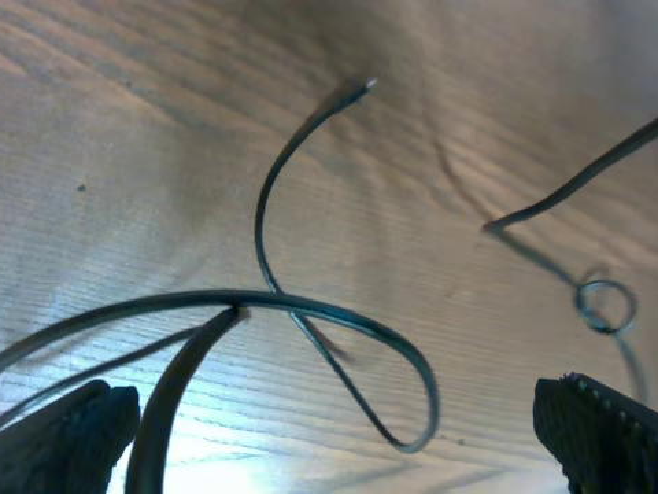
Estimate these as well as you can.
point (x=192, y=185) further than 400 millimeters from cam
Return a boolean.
false
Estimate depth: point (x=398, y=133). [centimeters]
Estimated at 29.2 centimeters.
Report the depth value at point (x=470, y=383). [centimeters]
32.5 centimeters or so.
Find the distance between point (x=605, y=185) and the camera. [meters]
That's 0.356 meters.
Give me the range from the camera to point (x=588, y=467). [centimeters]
Around 8.1 centimeters.
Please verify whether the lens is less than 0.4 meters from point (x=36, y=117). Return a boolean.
true
